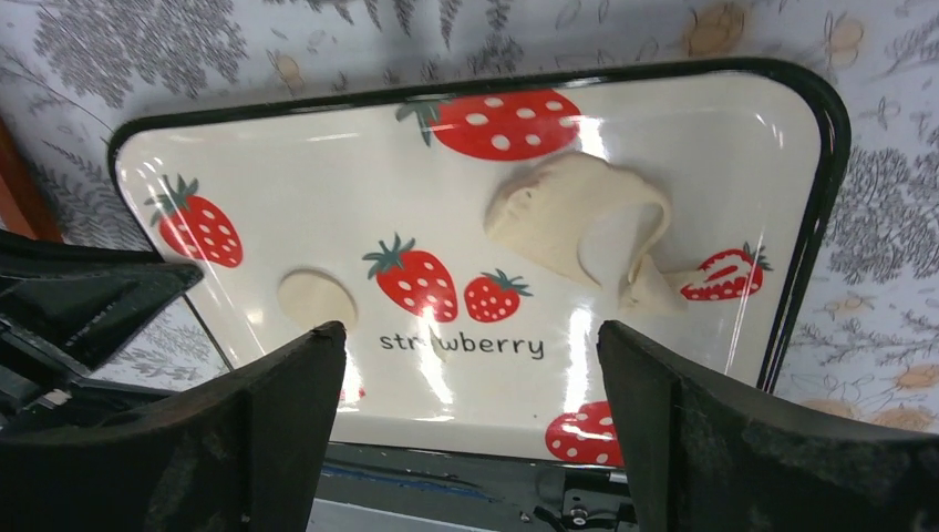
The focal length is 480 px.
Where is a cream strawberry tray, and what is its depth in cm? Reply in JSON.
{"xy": [474, 216], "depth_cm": 24.7}
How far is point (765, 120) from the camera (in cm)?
19.1
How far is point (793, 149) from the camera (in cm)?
19.6
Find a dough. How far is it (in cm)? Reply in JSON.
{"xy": [315, 299], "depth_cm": 30.7}
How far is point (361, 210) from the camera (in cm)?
25.8
